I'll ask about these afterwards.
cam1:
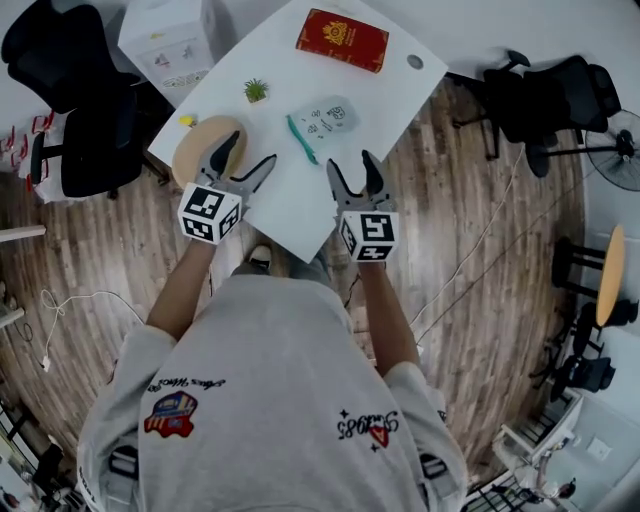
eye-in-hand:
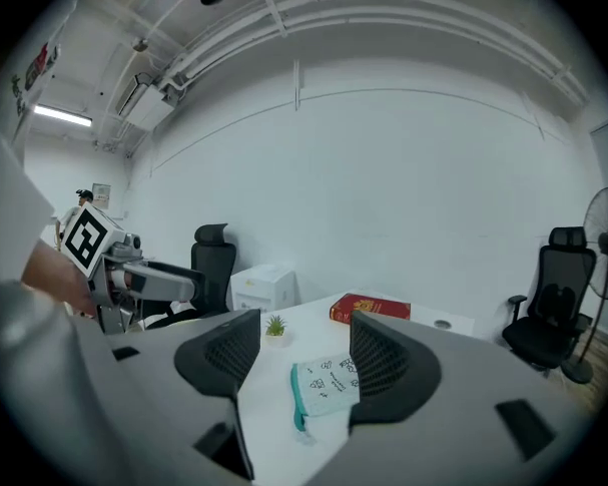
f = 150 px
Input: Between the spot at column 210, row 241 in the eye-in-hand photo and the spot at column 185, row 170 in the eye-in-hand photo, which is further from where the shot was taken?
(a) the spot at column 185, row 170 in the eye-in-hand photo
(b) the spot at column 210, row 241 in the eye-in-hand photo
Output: a
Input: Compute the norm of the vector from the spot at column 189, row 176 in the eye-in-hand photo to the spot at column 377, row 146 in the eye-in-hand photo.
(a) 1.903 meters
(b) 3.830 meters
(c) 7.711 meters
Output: a
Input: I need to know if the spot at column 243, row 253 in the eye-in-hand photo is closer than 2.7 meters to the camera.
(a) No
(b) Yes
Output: b
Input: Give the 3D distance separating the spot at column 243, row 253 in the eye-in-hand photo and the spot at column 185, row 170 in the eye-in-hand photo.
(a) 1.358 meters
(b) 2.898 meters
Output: a
